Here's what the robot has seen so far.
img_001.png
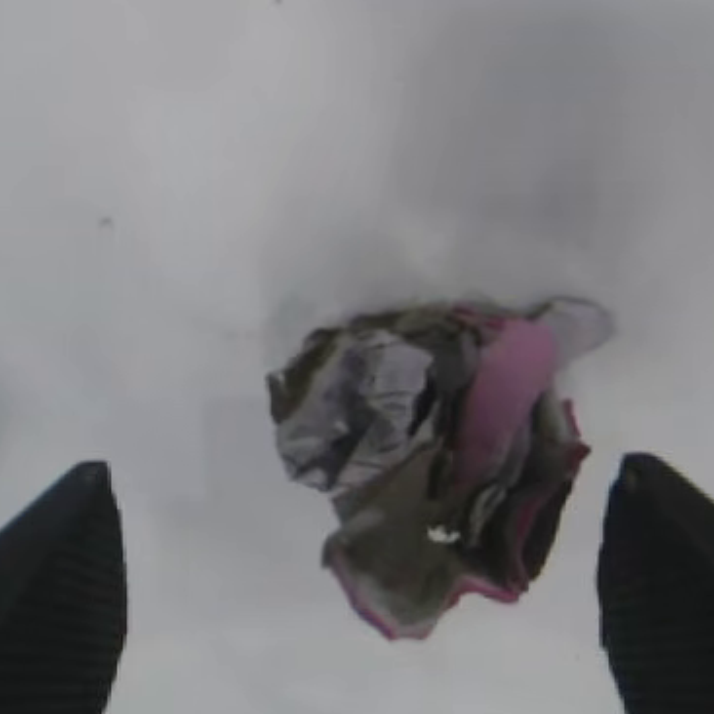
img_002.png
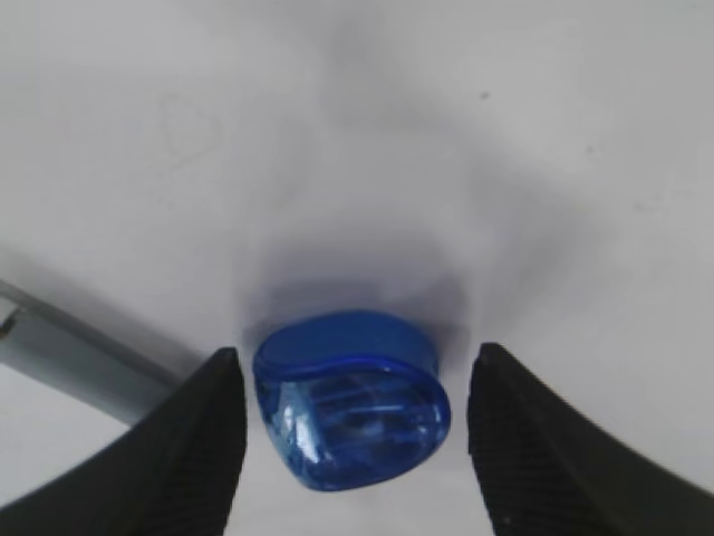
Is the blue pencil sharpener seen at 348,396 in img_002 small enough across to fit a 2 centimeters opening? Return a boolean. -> False
